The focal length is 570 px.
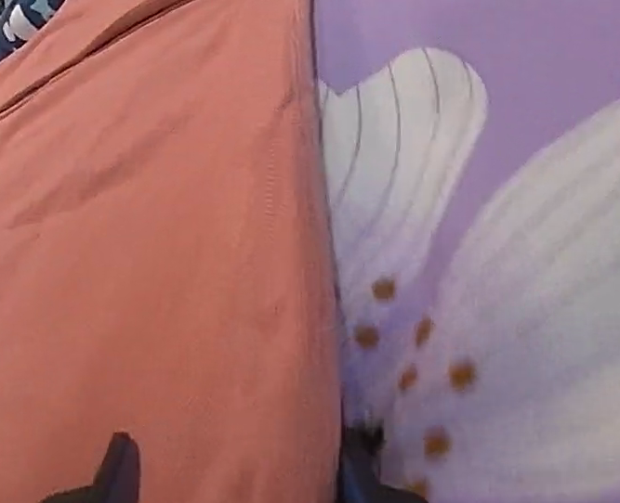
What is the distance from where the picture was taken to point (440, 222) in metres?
0.142

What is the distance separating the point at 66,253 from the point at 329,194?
0.380 ft

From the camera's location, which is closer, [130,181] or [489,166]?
[489,166]

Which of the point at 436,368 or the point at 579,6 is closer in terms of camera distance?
the point at 436,368

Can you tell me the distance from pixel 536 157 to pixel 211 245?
3.89 inches

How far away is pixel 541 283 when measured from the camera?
11.8 centimetres

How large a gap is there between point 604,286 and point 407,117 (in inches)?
3.22

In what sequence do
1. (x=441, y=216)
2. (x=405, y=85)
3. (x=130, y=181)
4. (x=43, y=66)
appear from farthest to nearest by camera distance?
(x=43, y=66) > (x=130, y=181) > (x=405, y=85) > (x=441, y=216)

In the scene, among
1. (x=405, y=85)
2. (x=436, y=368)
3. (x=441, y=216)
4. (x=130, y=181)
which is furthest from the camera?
(x=130, y=181)

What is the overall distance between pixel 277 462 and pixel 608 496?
0.227 ft

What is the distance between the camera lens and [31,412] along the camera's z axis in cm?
16.8

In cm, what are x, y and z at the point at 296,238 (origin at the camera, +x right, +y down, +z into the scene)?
(-0.3, -0.4, 15.5)

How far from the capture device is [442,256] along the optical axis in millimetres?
136

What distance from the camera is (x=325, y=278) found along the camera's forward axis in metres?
0.144

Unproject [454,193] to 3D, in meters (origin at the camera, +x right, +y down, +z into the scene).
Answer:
(0.037, -0.015, 0.144)

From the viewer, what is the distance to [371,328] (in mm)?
135

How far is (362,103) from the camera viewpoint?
183mm

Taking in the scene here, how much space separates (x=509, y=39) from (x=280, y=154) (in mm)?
82

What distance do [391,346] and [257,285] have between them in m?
0.043

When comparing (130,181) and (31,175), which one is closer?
(130,181)

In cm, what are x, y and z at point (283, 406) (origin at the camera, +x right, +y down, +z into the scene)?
(-0.5, 3.4, 12.5)

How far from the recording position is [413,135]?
163mm

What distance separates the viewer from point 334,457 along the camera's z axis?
0.111 metres
